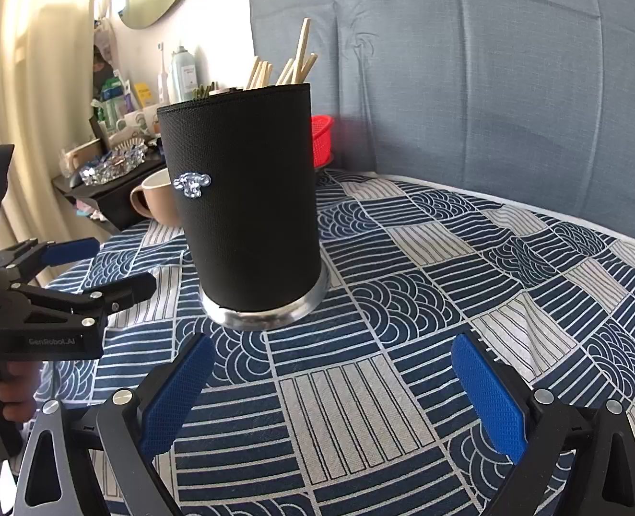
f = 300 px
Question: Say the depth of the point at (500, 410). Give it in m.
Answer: Approx. 0.063 meters

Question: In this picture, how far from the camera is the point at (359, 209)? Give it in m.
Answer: Approx. 0.367 meters

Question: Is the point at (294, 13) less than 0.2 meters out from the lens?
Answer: No

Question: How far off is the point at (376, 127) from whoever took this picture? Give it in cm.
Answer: Approx. 42.1 centimeters

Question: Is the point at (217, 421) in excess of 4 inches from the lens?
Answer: Yes

